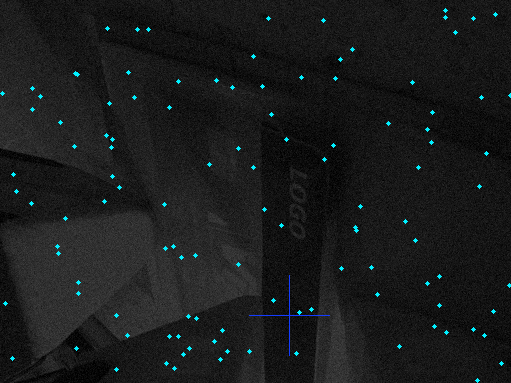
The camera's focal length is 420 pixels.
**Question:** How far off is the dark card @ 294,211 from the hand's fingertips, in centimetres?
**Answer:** 2.7cm

